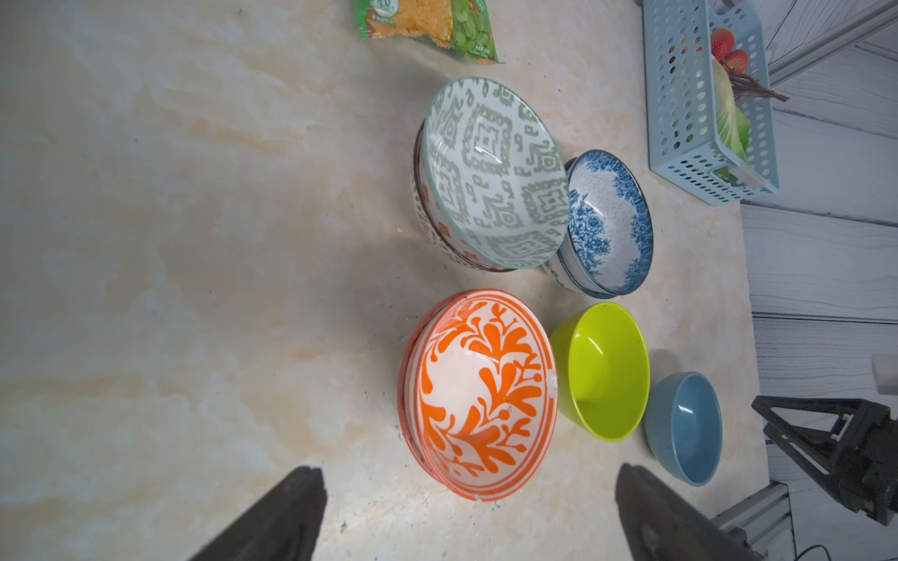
Query: How far left or right of the fingertips is the white latticed bowl at x=428, y=213?
Result: Left 0.017 meters
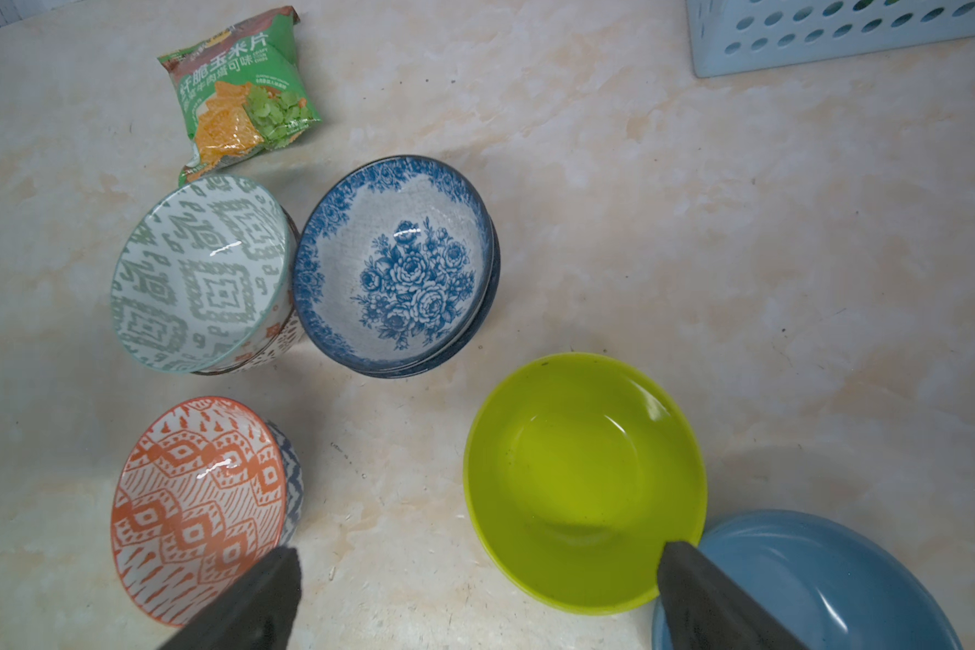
Query: How far left or right of the fingertips is the plain blue bowl at x=817, y=580?
1) right 0.168 meters 2) left 0.168 meters
Result: 1
